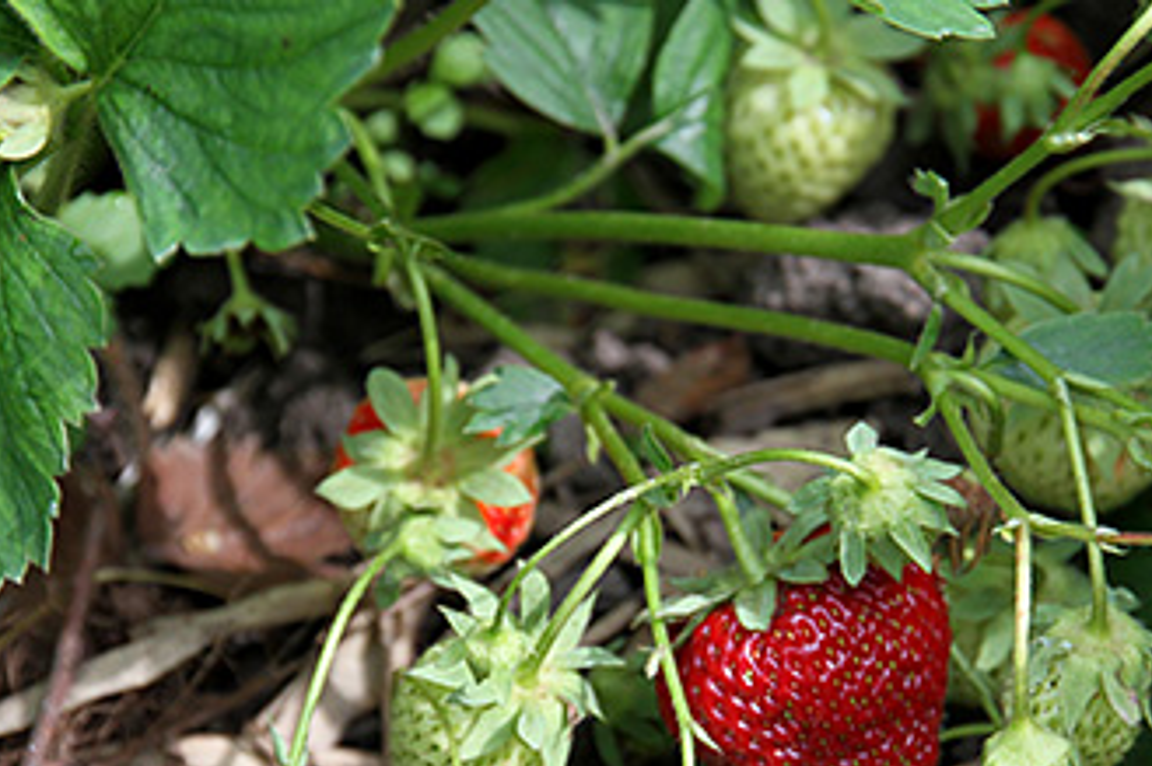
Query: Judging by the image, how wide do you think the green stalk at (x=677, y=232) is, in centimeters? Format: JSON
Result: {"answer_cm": 0.4}
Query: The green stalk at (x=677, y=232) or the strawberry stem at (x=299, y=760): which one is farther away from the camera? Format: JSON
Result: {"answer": "green stalk"}
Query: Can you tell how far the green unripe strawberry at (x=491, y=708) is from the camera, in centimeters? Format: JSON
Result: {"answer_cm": 30.2}
